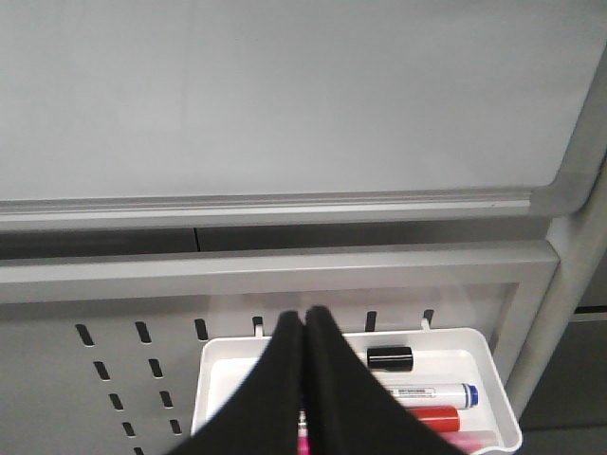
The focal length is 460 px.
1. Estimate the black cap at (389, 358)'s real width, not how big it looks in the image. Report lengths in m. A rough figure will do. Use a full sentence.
The span of the black cap at (389, 358) from edge to edge is 0.02 m.
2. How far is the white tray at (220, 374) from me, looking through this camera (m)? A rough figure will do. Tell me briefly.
The white tray at (220, 374) sits 0.32 m from the camera.
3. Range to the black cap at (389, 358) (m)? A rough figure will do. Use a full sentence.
The camera sees the black cap at (389, 358) at a depth of 0.33 m.
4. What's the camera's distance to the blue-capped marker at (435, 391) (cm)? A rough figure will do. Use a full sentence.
The camera sees the blue-capped marker at (435, 391) at a depth of 31 cm.
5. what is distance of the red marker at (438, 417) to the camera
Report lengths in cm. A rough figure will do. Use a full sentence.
Seen from the camera, the red marker at (438, 417) lies at a depth of 30 cm.
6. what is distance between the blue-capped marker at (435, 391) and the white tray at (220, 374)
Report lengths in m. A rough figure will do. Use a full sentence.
The vector from the blue-capped marker at (435, 391) to the white tray at (220, 374) has a length of 0.15 m.
